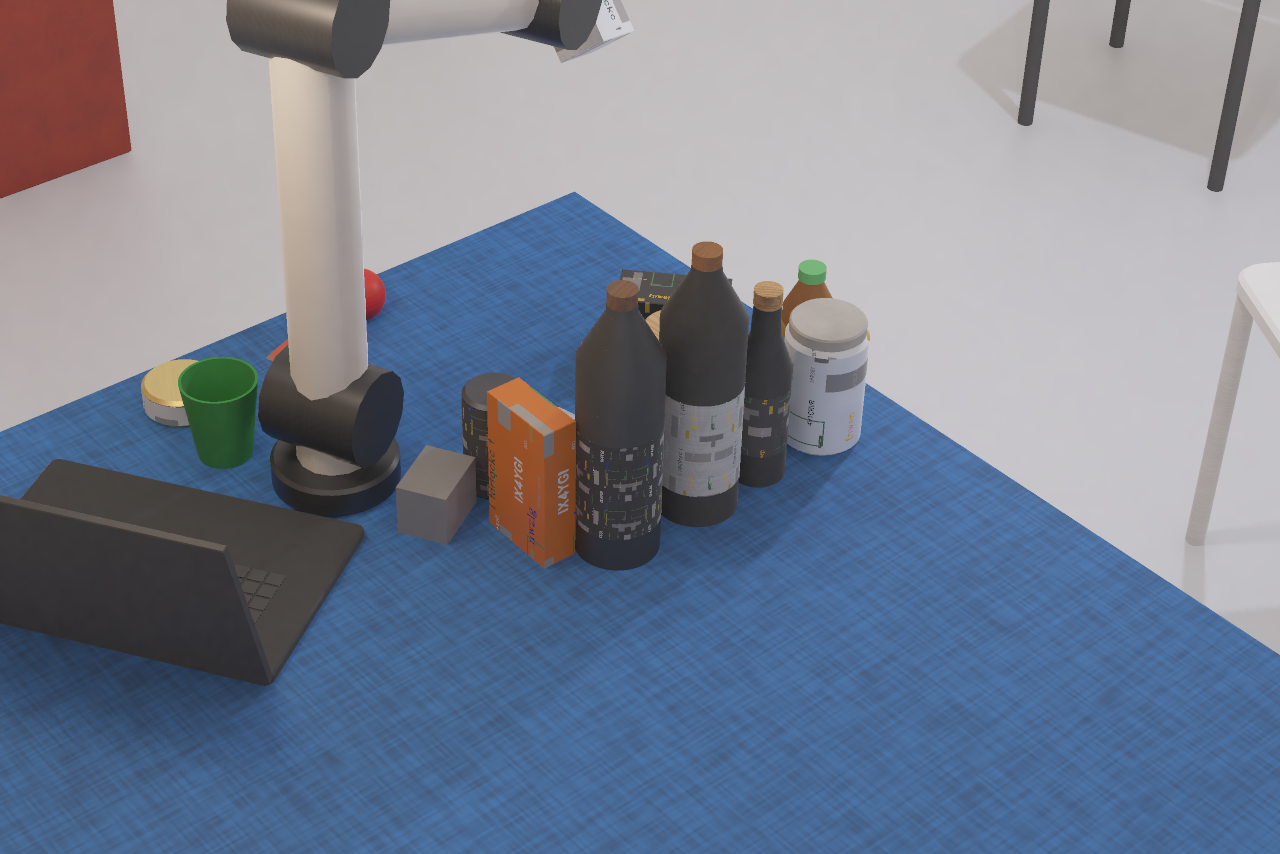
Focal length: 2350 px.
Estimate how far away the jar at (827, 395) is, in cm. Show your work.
Actual size ≈ 16.8 cm
Endpoints: (827, 298), (827, 455)
Apparent size = 455 − 298 = 157 px
Distance from the camera = focal length × actual size ÷ apparent size = 2350 × 16.8 ÷ 157 = 251.5 cm
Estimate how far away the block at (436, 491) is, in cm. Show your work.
Actual size ≈ 9.4 cm
Endpoints: (425, 538), (447, 450)
Apparent size = √((447 − 425)² + (538 − 450)²) = 91 px
Distance from the camera = focal length × actual size ÷ apparent size = 2350 × 9.4 ÷ 91 = 242.7 cm
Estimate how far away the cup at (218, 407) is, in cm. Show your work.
Actual size ≈ 11.7 cm
Endpoints: (218, 357), (218, 468)
Apparent size = 468 − 357 = 111 px
Distance from the camera = focal length × actual size ÷ apparent size = 2350 × 11.7 ÷ 111 = 247.7 cm
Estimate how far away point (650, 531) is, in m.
2.354
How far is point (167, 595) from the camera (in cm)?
213.3
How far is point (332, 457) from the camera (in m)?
2.406
